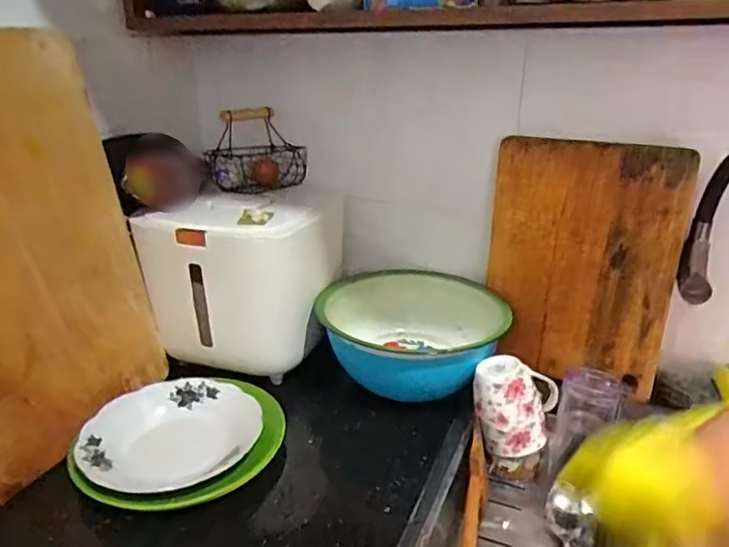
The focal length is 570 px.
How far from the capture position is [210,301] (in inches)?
31.33

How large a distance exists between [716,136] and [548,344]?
0.354m

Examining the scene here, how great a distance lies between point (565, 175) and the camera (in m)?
0.792

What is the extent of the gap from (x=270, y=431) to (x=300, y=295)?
190mm

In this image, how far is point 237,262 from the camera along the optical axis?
77.0 centimetres

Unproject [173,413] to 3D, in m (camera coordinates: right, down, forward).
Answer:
(-0.253, 0.184, 0.754)

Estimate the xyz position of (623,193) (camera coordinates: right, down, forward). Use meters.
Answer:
(0.338, -0.104, 0.757)

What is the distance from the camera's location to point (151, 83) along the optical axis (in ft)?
3.202

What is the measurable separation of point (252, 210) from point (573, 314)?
47.9 cm

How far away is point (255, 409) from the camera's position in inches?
28.93

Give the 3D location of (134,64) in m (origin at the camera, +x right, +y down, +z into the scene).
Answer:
(-0.374, -0.340, 0.928)

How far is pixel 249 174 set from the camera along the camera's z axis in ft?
2.943

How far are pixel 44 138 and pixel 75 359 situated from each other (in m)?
0.281

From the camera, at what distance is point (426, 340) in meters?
0.899

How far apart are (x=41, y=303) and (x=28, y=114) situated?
0.765 ft

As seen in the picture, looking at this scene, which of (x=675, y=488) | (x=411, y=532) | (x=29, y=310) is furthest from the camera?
(x=29, y=310)

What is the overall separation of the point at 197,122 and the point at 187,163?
0.219 m

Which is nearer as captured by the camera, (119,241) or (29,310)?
(29,310)

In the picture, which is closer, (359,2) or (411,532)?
(411,532)

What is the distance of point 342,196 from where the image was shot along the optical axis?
0.930 meters

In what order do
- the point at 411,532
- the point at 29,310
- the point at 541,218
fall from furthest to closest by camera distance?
1. the point at 541,218
2. the point at 29,310
3. the point at 411,532

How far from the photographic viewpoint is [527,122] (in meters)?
0.825

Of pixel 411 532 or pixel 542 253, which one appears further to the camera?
pixel 542 253
